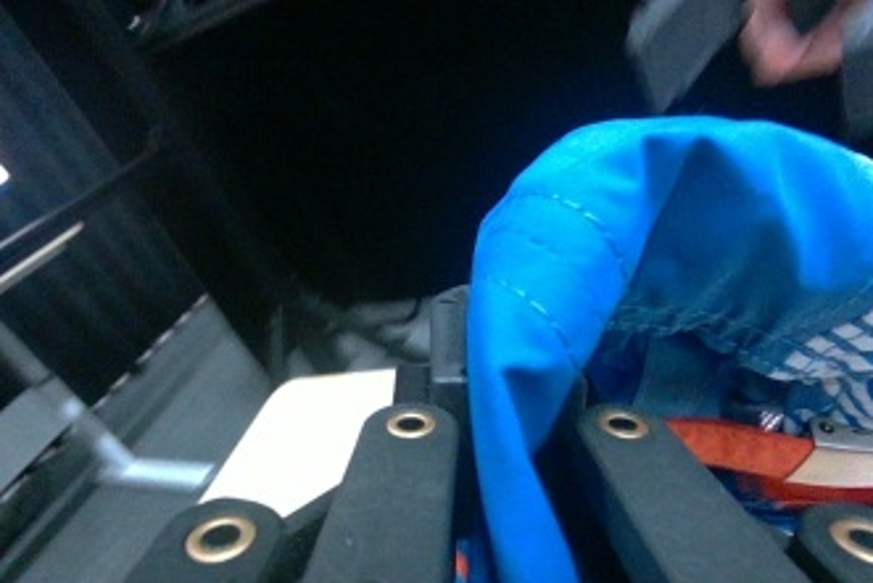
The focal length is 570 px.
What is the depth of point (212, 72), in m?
1.302
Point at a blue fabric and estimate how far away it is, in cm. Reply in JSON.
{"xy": [710, 230], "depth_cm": 9.3}
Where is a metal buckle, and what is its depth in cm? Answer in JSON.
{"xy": [858, 457], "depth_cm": 12.4}
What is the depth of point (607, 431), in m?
0.073
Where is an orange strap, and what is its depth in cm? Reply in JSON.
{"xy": [734, 447], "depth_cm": 12.7}
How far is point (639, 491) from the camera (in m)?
0.062
